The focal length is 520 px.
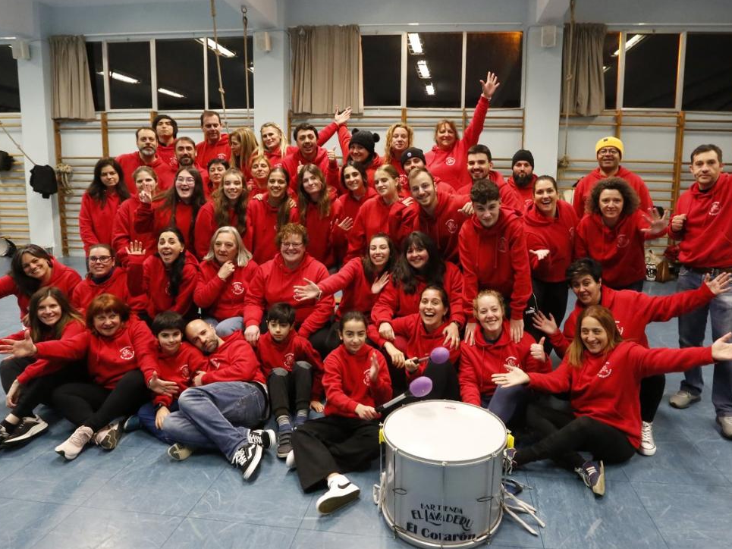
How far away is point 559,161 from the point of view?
8.15 m

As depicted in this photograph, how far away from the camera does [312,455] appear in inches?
100

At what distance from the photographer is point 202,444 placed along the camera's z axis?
280 centimetres

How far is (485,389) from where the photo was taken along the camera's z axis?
303cm

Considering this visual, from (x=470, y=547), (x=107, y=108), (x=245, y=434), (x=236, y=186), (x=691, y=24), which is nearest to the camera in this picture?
(x=470, y=547)

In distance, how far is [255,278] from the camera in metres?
3.69

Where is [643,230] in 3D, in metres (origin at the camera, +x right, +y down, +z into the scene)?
(1.74, -0.27, 3.27)

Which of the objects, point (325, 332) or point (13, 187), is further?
point (13, 187)

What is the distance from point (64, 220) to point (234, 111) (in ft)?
12.3

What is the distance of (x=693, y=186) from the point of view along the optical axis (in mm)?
3214

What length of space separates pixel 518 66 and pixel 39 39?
7.95 meters

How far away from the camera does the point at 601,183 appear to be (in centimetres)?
327

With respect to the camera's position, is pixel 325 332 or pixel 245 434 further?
pixel 325 332

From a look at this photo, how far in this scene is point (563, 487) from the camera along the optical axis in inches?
98.0

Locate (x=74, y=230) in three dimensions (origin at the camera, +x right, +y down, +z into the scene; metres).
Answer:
(-5.38, -0.81, 9.62)

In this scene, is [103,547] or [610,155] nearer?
[103,547]

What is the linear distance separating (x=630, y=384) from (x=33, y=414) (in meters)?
3.38

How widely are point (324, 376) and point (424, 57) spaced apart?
22.9 ft

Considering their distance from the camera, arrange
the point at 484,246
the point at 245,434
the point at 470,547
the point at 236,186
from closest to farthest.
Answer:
the point at 470,547
the point at 245,434
the point at 484,246
the point at 236,186

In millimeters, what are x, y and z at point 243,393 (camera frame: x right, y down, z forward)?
(-703, 684, 2982)

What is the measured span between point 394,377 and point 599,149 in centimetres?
228

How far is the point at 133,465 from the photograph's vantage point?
2683mm

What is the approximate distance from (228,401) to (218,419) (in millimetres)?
177
